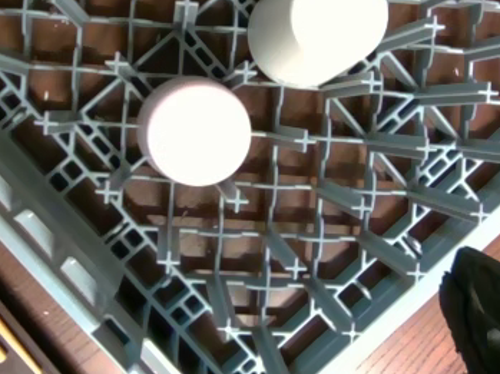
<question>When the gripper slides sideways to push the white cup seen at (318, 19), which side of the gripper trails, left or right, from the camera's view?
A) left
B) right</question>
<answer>A) left</answer>
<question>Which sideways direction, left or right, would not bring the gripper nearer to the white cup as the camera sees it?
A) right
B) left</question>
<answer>B) left</answer>
